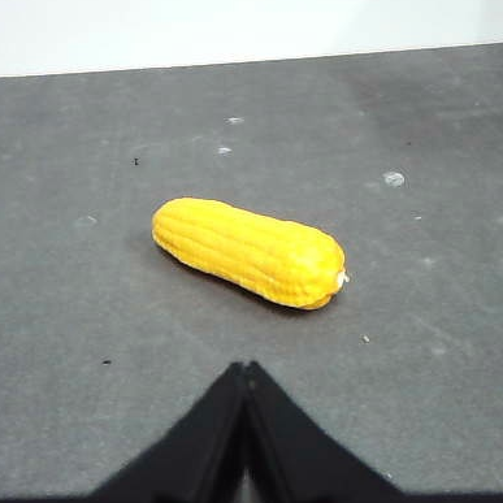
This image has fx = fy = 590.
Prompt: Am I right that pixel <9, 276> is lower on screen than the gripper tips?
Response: Nope.

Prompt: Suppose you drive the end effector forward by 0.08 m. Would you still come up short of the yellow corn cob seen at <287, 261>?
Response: yep

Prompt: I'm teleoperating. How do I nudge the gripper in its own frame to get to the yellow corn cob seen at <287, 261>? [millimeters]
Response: Shift 22 mm right, 35 mm down and 179 mm forward.

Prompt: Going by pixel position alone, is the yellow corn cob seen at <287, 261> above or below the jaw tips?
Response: The yellow corn cob seen at <287, 261> appears above the jaw tips in the image.

